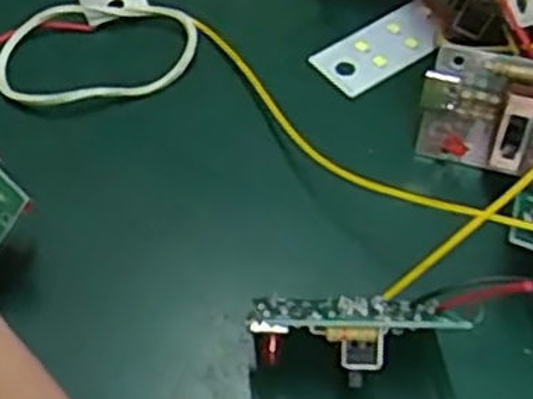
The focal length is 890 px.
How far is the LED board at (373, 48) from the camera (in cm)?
21.8
